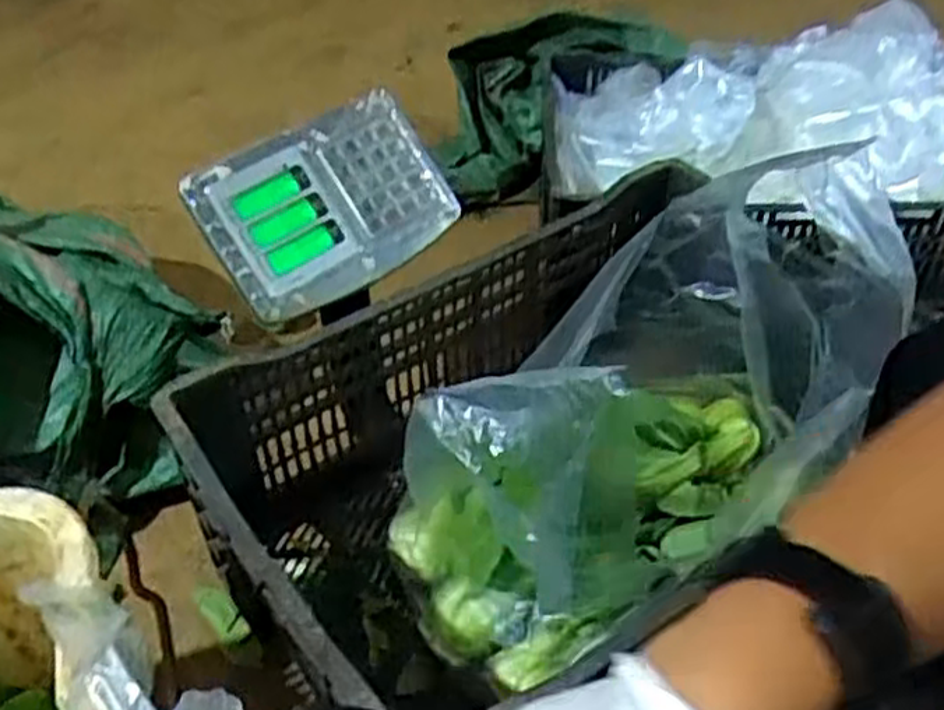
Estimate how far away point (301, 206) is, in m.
0.88
